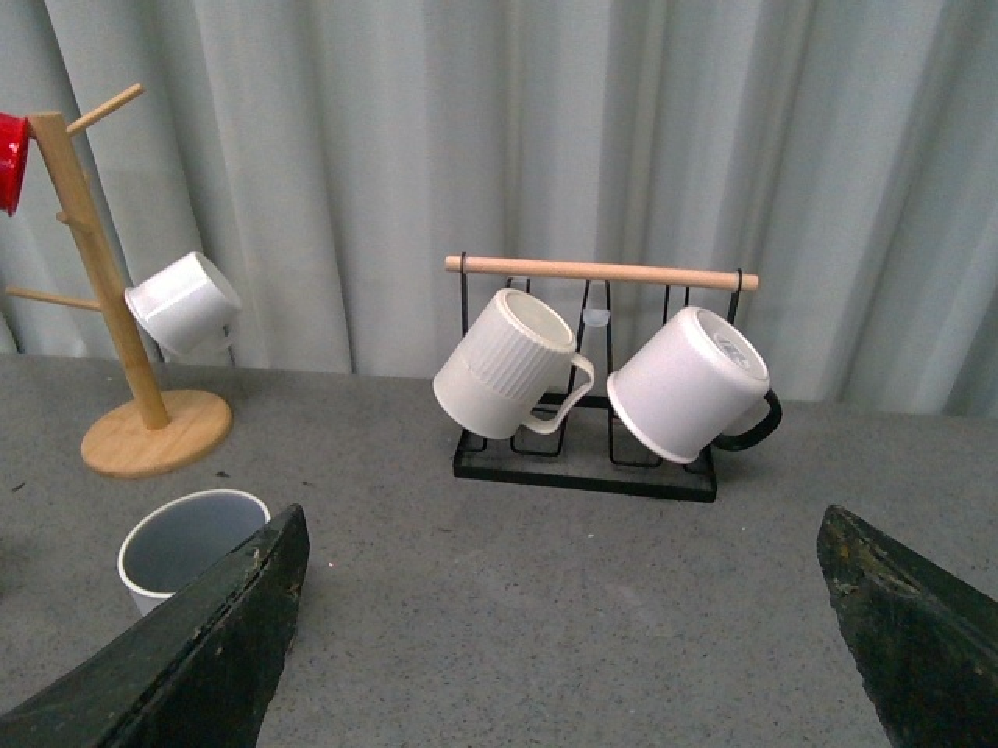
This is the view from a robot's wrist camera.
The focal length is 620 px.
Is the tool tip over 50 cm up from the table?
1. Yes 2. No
2
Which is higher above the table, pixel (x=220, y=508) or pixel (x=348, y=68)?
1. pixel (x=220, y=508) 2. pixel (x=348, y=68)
2
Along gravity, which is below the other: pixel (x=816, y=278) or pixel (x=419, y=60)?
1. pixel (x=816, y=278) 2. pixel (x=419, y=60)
1
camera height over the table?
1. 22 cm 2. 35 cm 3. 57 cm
2
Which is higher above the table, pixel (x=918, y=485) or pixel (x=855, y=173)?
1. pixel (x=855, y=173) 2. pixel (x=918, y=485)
1
